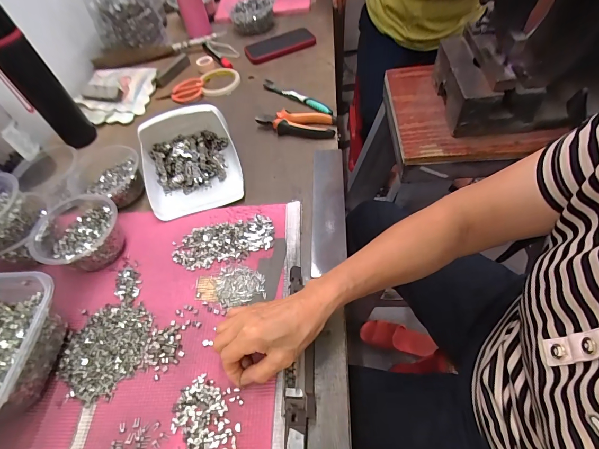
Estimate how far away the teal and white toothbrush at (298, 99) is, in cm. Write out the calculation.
Edges: (263, 83), (333, 113)
Real size across the view ≈ 15.6 cm
Size in the image = sqrt((333 - 263)^2 + (113 - 83)^2) = 76 px
Focal length ≈ 320 px
Depth = focal length * real size / size in the image = 320 * 15.6 / 76 = 65.7 cm
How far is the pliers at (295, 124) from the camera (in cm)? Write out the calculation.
Edges: (255, 121), (335, 127)
Real size across the view ≈ 15.0 cm
Size in the image = sqrt((335 - 255)^2 + (127 - 121)^2) = 80 px
Depth = focal length * real size / size in the image = 320 * 15.0 / 80 = 60.0 cm
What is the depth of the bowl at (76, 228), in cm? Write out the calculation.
Edges: (28, 241), (125, 241)
Real size across the view ≈ 14.1 cm
Size in the image = 125 - 28 = 97 px
Depth = focal length * real size / size in the image = 320 * 14.1 / 97 = 46.5 cm
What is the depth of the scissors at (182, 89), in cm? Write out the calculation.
Edges: (158, 99), (201, 77)
Real size across the view ≈ 10.8 cm
Size in the image = sqrt((201 - 158)^2 + (99 - 77)^2) = 48 px
Depth = focal length * real size / size in the image = 320 * 10.8 / 48 = 72.0 cm
